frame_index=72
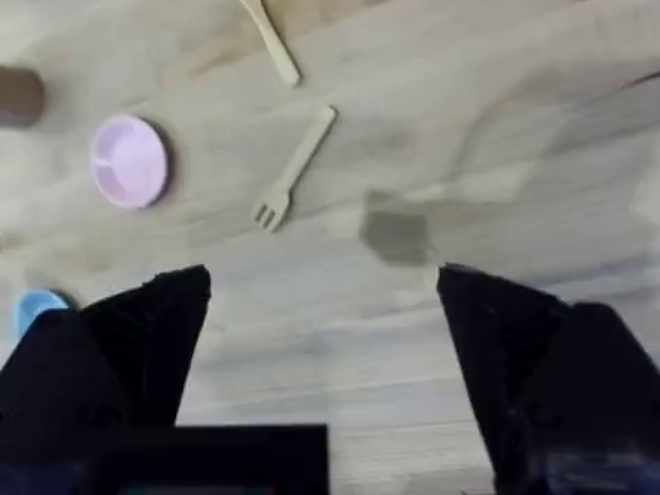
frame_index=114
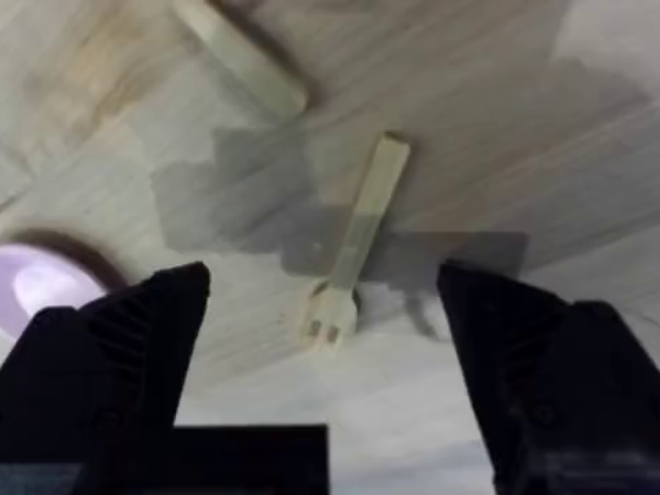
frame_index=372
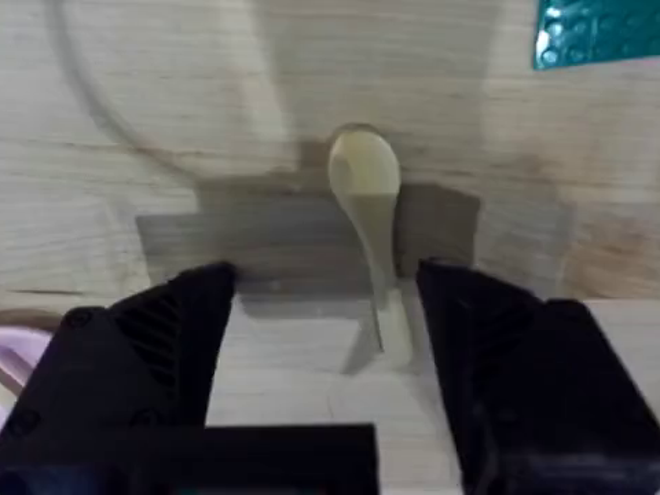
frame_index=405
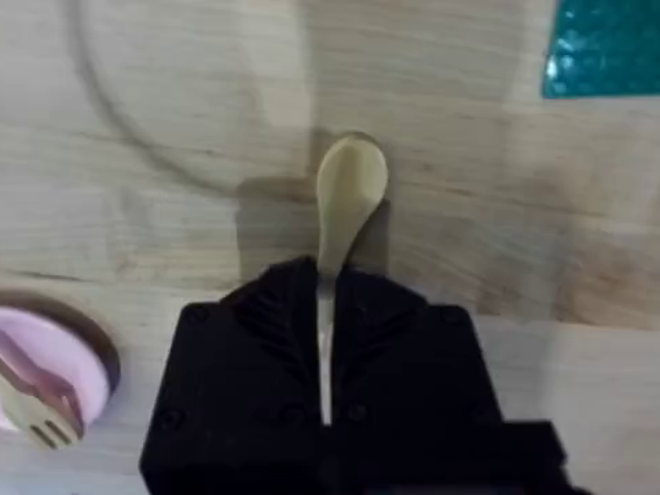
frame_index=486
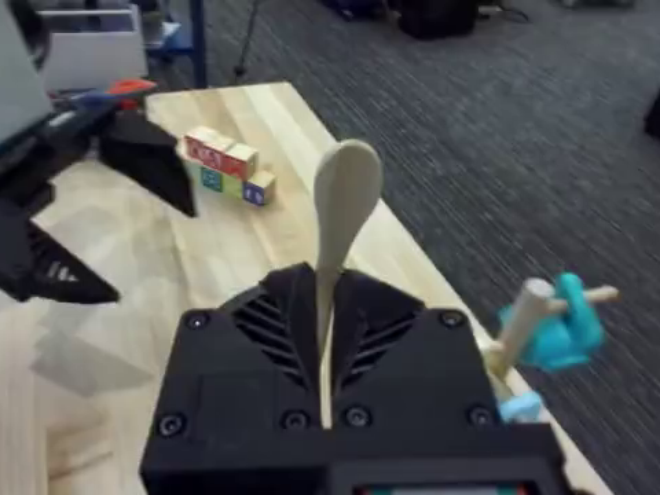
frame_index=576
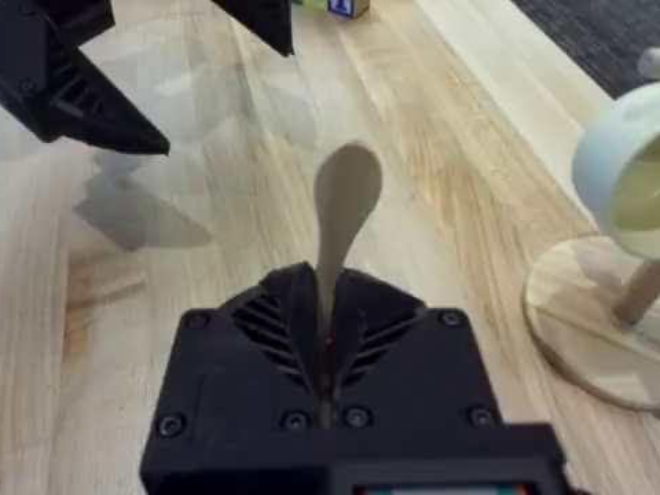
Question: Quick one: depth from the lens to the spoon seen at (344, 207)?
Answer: 19.1 cm

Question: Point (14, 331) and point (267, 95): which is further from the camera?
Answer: point (267, 95)

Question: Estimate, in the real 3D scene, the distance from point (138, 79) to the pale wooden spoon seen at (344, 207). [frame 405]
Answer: 8.4 cm

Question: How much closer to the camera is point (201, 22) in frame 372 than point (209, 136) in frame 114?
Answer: 3.6 cm

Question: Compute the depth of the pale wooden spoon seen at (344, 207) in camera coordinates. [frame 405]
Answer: 19.1 cm

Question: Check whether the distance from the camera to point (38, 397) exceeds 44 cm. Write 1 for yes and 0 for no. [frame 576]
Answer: 0

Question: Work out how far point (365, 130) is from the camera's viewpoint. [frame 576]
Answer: 37.8 cm

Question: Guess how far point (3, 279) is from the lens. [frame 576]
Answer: 30.1 cm

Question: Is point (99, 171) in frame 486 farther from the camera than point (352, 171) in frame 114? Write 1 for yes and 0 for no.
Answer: 1

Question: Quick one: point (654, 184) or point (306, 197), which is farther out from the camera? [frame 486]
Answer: point (654, 184)

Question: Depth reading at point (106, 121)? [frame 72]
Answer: 44.8 cm

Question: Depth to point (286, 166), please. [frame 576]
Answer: 35.5 cm

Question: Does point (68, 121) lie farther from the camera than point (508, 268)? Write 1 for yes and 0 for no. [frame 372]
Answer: 0

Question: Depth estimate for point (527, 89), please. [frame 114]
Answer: 16.3 cm

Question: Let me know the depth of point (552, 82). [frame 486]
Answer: 318.0 cm

